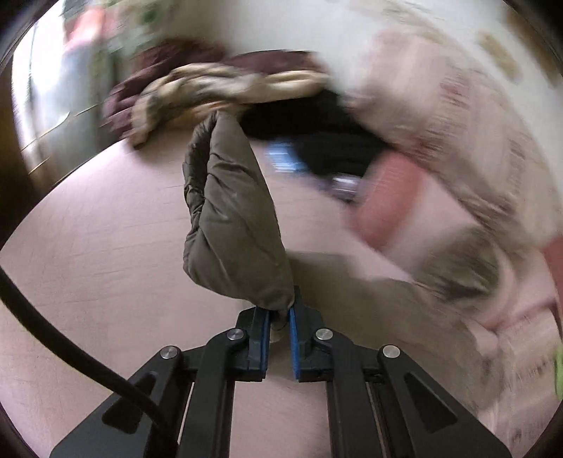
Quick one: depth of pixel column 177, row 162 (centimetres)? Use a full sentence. Along the camera's viewing axis, pixel column 177, row 162 is 38 centimeters out.
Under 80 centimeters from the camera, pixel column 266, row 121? Yes.
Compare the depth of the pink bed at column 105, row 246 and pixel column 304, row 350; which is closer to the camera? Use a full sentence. The nearer to the camera, of the pink bed at column 105, row 246 and pixel column 304, row 350, is pixel column 304, row 350.
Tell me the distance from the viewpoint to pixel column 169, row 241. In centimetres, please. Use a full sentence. In camera coordinates, pixel column 169, row 241 has a depth of 28 centimeters.
